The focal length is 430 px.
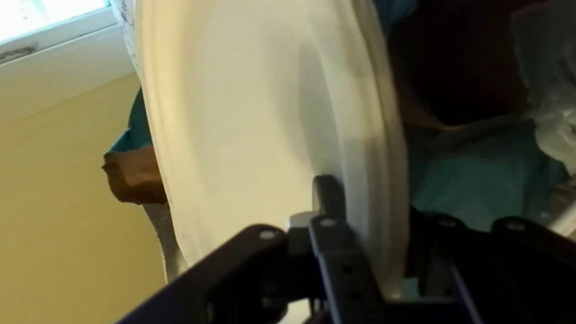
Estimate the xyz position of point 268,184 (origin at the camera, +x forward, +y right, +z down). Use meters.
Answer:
(0.234, -0.011, 0.012)

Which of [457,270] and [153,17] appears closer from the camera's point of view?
[457,270]

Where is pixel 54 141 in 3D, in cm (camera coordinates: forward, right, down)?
(100.3, -55.7, -5.0)

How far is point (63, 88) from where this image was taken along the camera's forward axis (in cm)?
100.6

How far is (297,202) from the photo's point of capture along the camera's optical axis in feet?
0.714

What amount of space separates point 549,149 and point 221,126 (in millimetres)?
180

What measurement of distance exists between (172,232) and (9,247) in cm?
75.1

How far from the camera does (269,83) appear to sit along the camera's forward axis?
0.208 meters

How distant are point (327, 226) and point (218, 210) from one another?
16.3 centimetres

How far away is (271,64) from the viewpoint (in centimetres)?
20.2

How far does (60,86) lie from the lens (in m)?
1.001

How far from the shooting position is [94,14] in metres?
1.041

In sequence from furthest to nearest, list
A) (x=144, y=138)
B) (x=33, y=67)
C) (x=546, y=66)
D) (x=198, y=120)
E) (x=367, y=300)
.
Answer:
(x=33, y=67) > (x=144, y=138) > (x=198, y=120) > (x=546, y=66) > (x=367, y=300)

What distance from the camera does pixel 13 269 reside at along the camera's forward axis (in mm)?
965

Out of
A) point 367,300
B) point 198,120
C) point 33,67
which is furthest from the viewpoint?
point 33,67

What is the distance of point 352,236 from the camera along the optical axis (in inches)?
4.71

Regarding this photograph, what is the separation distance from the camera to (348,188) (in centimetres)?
12.3

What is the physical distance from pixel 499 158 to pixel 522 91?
0.037 meters

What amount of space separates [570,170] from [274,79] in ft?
0.545

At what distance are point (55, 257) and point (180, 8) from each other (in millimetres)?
989

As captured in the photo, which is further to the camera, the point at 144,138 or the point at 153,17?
the point at 144,138

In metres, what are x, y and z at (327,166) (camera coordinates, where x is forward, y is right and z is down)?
(0.186, 0.017, 0.002)
